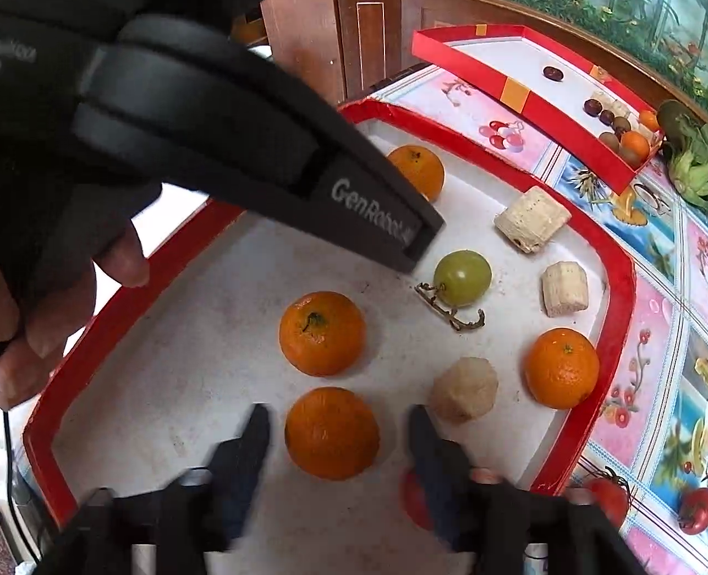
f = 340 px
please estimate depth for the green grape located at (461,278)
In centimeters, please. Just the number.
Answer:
14.6
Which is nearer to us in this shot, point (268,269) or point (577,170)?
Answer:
point (268,269)
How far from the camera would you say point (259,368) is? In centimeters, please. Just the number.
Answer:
14.9
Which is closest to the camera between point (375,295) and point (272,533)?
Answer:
point (272,533)
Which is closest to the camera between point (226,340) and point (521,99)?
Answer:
point (226,340)
